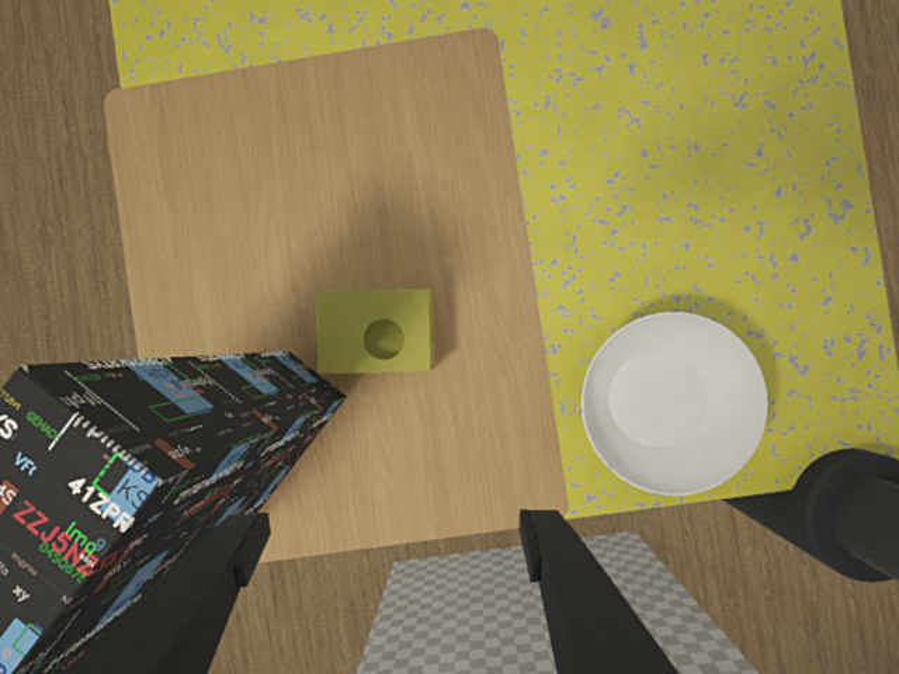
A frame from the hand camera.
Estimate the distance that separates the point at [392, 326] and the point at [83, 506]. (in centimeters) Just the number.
22.6
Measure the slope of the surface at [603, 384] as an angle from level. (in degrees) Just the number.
41
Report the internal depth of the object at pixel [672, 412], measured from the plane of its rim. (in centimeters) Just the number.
3.0
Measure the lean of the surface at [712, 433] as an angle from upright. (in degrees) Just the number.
48
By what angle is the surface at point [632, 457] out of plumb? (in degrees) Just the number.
47
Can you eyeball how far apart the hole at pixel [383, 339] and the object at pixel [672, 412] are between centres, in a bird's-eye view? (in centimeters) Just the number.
19.9
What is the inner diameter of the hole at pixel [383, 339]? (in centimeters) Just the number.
2.8
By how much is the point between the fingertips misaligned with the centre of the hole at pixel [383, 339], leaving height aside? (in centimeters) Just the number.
5.8
